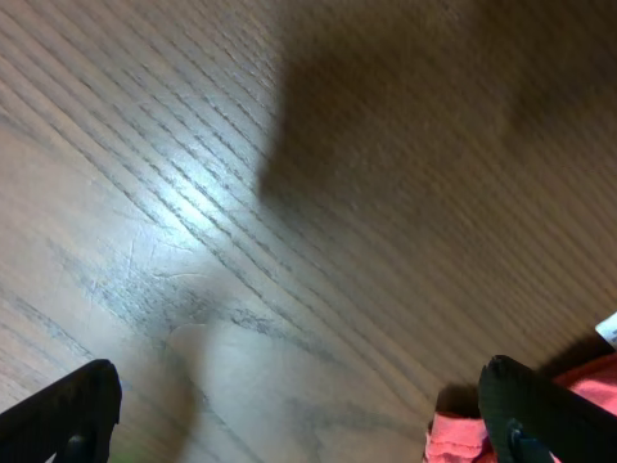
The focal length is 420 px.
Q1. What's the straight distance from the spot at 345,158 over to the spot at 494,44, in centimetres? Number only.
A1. 5.9

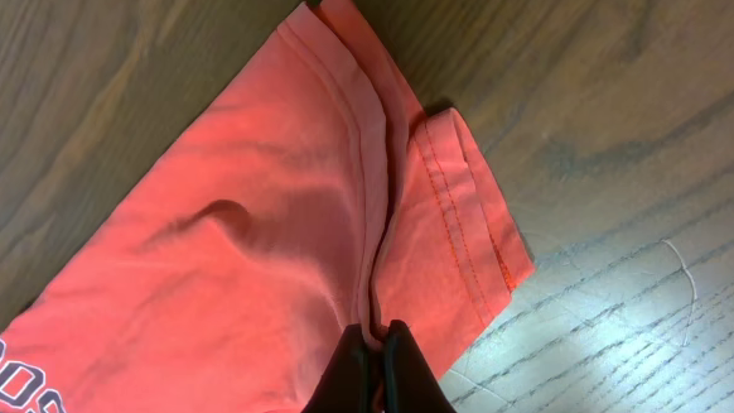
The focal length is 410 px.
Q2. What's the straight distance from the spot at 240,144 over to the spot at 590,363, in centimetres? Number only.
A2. 20.6

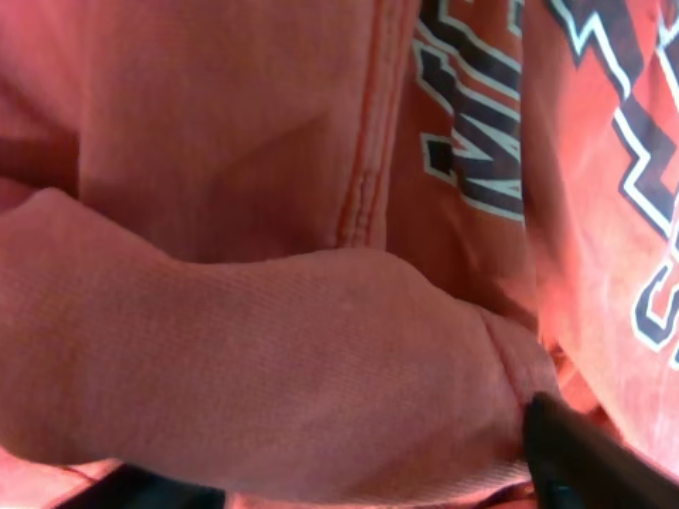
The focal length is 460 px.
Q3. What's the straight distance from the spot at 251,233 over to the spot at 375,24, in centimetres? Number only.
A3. 4.4

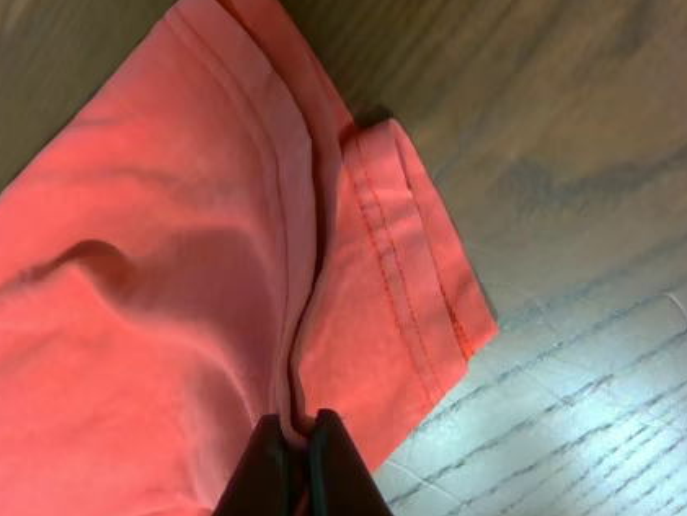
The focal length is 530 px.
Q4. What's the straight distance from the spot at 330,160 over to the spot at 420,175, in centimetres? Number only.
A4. 3.2

